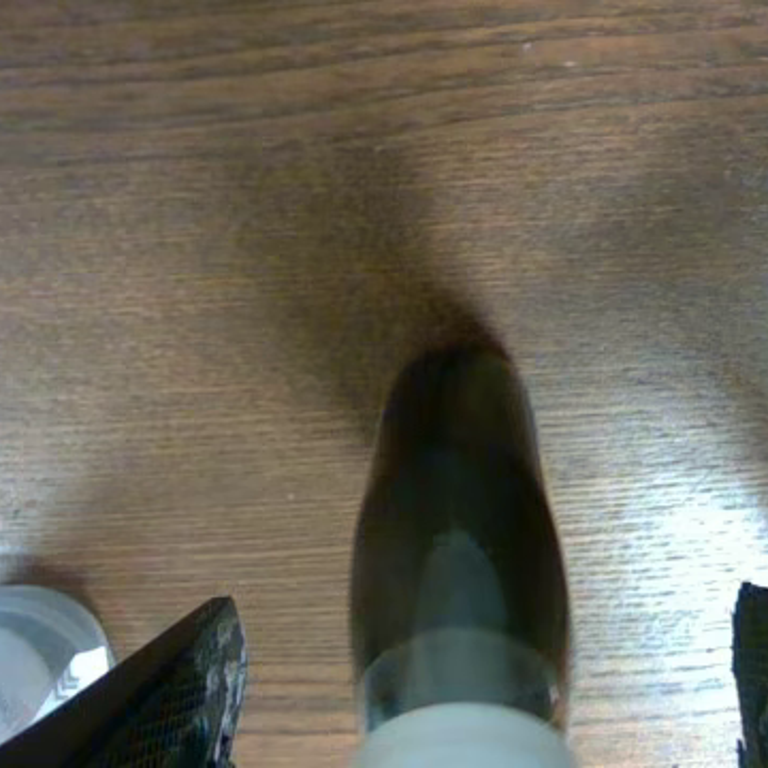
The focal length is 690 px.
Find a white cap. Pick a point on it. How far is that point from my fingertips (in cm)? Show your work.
Where the fingertips would meet: at (459, 635), depth ≈ 9.5 cm
White cap: at (446, 734), depth ≈ 7.3 cm
Ahead = object depth - fingertip depth = 7.3 - 9.5 = -2.2 cm
Right of the fingertips ≈ -0.1 cm
Down from the fingertips ≈ 0.3 cm
Total distance = sqrt(ahead^2 + right^2 + down^2) = sqrt((-2.2)^2 + (-0.1)^2 + 0.3^2) = 2.2 cm
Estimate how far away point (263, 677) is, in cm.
19.5
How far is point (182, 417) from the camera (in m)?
0.163
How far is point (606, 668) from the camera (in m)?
0.194
